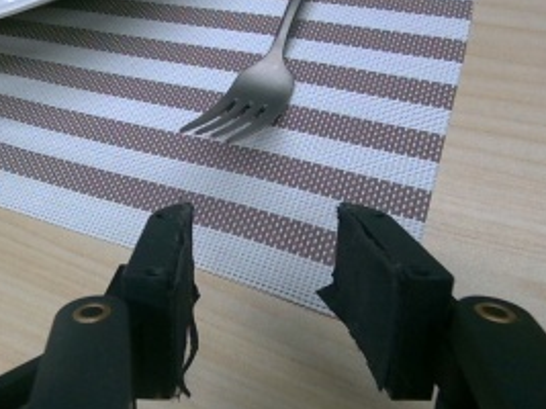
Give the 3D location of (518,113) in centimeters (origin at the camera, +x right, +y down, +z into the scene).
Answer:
(8.3, -3.1, 16.0)

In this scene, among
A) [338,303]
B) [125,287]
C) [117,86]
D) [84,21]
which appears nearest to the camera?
[125,287]

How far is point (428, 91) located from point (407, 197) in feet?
0.148

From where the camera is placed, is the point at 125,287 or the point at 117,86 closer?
the point at 125,287

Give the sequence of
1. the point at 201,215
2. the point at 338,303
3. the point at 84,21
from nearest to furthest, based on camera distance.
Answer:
the point at 338,303
the point at 201,215
the point at 84,21

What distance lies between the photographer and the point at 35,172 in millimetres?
165

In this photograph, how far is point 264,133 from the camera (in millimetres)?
164

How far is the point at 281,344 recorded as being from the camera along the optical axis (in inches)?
5.10

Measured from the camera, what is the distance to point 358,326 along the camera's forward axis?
9.0 centimetres

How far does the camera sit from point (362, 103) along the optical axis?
0.549 ft

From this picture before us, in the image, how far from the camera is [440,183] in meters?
0.150

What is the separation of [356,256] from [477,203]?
0.073 metres

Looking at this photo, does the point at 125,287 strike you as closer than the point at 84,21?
Yes

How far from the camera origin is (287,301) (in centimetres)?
13.5

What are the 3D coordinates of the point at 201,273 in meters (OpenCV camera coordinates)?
(-0.023, 0.022, 0.141)

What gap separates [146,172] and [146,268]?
0.097m

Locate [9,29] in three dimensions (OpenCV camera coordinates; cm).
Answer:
(-13.1, -8.7, 20.8)

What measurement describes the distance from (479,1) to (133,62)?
0.471ft

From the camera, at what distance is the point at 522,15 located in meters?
0.181

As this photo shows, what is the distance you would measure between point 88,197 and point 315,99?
9.2 cm

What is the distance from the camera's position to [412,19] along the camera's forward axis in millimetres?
185

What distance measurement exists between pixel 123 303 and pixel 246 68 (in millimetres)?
133

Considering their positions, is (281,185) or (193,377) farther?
(281,185)
